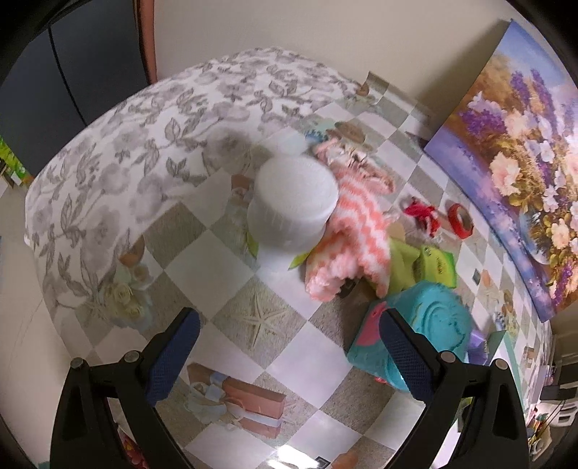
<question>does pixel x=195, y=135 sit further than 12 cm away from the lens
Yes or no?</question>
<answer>yes</answer>
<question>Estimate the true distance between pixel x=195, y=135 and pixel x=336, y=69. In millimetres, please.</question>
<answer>around 391 mm</answer>
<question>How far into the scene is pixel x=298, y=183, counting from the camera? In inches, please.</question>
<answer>around 4.9 in</answer>
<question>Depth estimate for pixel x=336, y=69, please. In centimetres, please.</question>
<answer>around 39.3 cm</answer>
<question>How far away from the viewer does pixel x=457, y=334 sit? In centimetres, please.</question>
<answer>around 12.3 cm</answer>
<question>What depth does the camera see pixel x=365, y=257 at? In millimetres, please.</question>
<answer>around 176 mm</answer>
